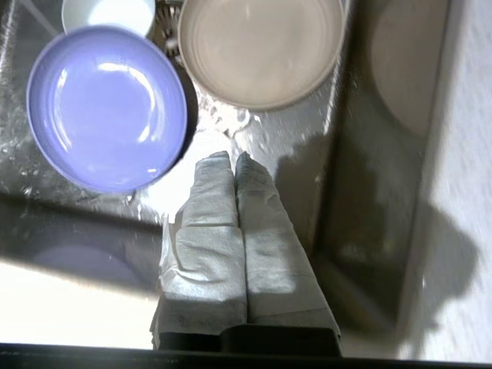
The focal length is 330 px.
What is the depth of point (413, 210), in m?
0.202
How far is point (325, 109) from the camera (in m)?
0.412
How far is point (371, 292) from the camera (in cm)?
23.5
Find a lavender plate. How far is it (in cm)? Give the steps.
Location: (106, 108)
Edge pixels: (107, 25), (107, 192)
Apparent span = 192 − 25 = 167 px
Real span ≈ 19.1 cm
Distance = focal length × real span / apparent span = 330 × 19.1 / 167 = 37.7 cm
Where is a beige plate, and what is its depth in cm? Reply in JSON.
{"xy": [259, 50], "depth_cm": 42.0}
